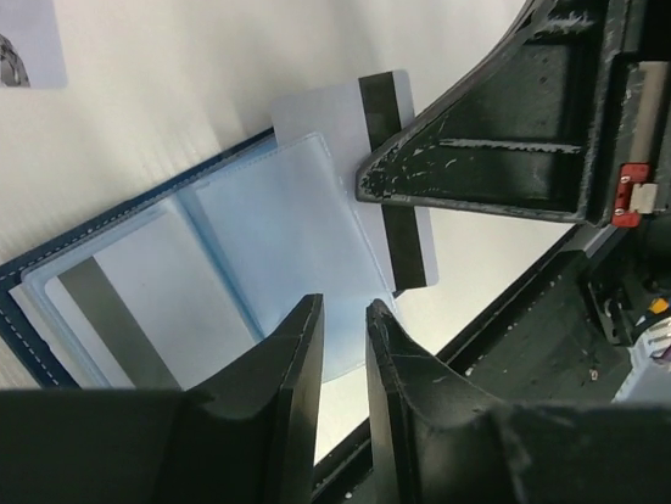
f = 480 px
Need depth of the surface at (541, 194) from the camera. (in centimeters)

16.7

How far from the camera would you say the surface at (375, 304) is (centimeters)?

13.6

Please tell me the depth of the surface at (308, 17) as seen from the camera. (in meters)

0.230

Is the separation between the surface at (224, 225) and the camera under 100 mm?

Nope

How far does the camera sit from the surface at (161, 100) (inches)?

7.5

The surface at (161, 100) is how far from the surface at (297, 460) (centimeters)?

15.9

